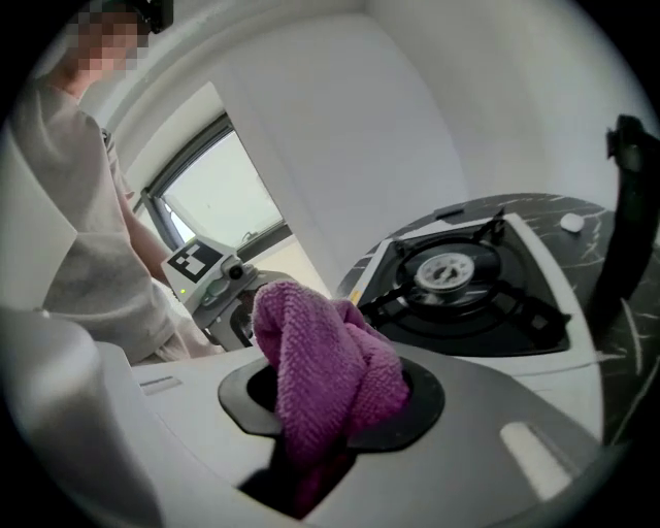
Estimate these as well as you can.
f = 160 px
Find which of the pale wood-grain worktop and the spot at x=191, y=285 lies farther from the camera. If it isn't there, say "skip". skip
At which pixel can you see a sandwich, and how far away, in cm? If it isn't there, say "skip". skip
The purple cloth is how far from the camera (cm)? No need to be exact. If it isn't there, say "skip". 5
